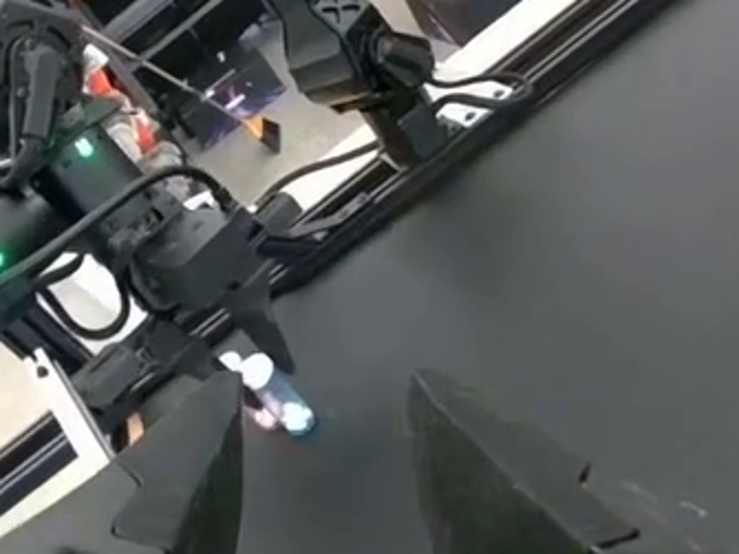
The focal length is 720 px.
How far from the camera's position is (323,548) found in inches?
16.05

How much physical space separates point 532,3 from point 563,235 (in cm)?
35.1

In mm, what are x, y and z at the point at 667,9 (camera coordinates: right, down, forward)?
(236, -216, 618)

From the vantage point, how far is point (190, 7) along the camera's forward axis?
3.61 metres

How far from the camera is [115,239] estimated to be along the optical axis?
0.39 meters

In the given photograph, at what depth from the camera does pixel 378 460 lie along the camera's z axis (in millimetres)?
435

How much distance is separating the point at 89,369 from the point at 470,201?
0.32 metres

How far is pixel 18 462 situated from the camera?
0.62 meters

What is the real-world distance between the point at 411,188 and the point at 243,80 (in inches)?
129.81

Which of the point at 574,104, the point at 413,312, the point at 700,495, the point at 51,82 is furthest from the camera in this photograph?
the point at 574,104

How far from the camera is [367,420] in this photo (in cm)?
46.1

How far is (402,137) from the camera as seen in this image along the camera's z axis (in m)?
0.61

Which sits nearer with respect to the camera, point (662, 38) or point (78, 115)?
point (78, 115)

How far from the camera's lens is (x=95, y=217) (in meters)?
0.37

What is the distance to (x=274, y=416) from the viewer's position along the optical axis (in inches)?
19.02

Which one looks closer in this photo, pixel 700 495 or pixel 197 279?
pixel 700 495

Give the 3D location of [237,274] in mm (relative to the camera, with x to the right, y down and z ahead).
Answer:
(-79, -1, 415)

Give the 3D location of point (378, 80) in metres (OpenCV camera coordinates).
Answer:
(0.005, -0.157, 0.578)

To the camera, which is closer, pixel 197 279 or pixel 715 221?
pixel 197 279

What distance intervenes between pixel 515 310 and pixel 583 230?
0.232 ft

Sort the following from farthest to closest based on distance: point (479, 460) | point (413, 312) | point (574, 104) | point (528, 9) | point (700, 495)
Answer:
point (528, 9) > point (574, 104) > point (413, 312) > point (700, 495) > point (479, 460)

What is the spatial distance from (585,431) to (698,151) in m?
0.21

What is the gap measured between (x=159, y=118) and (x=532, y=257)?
10.434 feet
